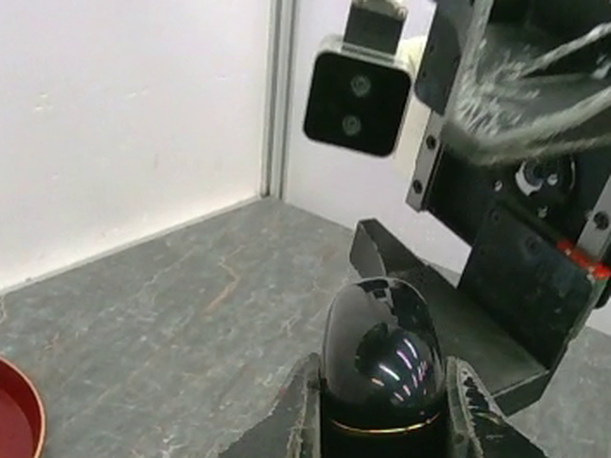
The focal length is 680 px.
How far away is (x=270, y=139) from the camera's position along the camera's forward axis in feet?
3.469

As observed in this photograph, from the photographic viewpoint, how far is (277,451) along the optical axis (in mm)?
95

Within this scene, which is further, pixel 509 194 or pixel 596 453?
pixel 596 453

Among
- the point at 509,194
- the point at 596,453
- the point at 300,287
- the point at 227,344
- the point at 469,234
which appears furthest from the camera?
the point at 300,287

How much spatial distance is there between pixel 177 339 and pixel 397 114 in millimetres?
473

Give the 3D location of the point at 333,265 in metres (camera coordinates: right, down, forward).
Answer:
(0.036, 0.047, 0.870)

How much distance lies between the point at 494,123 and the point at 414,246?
820 millimetres

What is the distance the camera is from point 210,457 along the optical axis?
0.552 meters

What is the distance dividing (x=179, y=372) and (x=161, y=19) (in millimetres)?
428

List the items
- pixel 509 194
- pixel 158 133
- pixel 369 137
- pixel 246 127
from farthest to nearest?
pixel 246 127 → pixel 158 133 → pixel 369 137 → pixel 509 194

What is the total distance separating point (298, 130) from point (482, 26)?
86.2 cm

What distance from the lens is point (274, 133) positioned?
3.455 ft

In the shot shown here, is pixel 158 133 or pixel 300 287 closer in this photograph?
pixel 300 287

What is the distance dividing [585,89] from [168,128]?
78.5 centimetres

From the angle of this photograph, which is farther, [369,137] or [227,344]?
[227,344]

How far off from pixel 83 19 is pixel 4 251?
0.261m

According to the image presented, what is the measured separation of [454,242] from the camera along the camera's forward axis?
90.1 centimetres

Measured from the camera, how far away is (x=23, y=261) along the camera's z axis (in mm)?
800

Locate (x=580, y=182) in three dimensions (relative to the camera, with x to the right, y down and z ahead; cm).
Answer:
(9.2, -1.6, 22.0)

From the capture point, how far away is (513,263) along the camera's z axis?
22.8 cm

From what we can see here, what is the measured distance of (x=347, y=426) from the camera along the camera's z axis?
0.366ft

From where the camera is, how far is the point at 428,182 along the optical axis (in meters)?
0.268

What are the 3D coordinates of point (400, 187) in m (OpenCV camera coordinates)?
(0.133, -0.057, 0.944)
